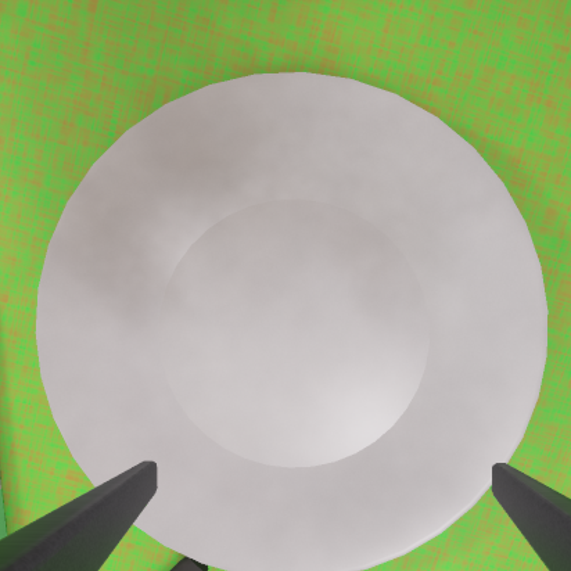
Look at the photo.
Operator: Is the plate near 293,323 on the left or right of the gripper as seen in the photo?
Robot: Left.
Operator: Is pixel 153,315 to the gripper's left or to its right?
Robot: Left.
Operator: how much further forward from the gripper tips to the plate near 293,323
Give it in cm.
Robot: Approx. 9.6cm.
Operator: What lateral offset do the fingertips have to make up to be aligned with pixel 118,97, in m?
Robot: 0.102m left.
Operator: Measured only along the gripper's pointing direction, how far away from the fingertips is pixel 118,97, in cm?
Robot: Approx. 9.4cm.
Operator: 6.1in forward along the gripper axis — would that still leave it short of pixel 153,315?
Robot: No.
